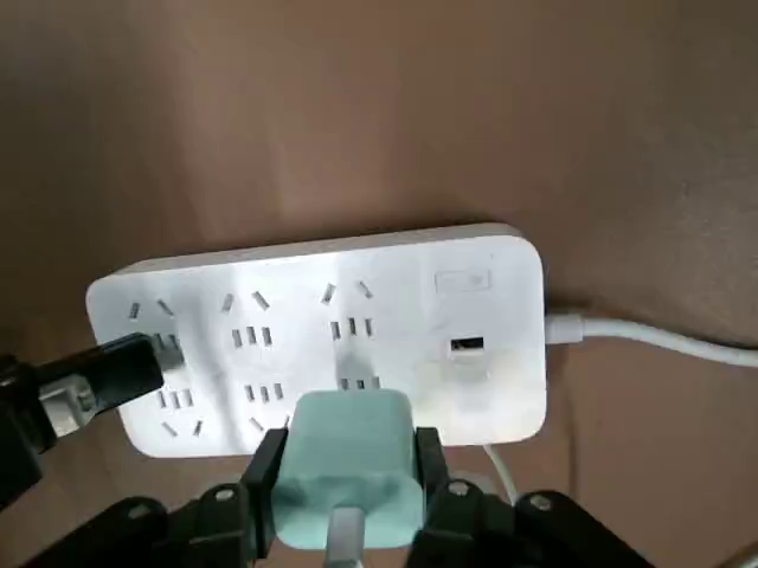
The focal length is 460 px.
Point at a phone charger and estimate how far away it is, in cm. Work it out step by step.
Pixel: (348, 472)
Opposite edges: (278, 471), (416, 465)
Apparent span = √((416 − 278)² + (471 − 465)²) = 138 px
Actual span ≈ 3.7 cm
Depth = focal length × actual span / apparent span = 460 × 3.7 / 138 = 12.3 cm
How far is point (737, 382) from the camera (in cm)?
20.4
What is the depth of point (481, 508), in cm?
10.1
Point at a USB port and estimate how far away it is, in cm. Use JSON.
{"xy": [468, 344], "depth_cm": 17.7}
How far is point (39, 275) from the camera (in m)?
0.214
